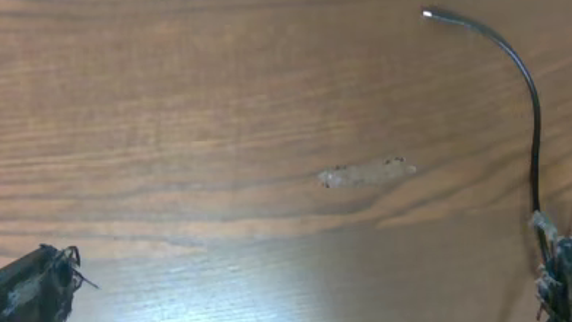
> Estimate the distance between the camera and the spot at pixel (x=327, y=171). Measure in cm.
39.6 centimeters.
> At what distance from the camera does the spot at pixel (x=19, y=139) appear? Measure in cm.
39.0 centimeters.
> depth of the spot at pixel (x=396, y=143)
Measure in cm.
39.7 centimeters.
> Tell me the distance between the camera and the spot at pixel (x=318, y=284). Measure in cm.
39.7 centimeters.
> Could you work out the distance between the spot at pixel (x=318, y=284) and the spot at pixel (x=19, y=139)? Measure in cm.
27.3 centimeters.
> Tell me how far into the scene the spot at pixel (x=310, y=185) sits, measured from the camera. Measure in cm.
39.6 centimeters.
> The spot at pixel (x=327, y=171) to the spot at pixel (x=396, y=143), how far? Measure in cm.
6.2 centimeters.
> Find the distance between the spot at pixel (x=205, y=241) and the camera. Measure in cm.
39.4 centimeters.
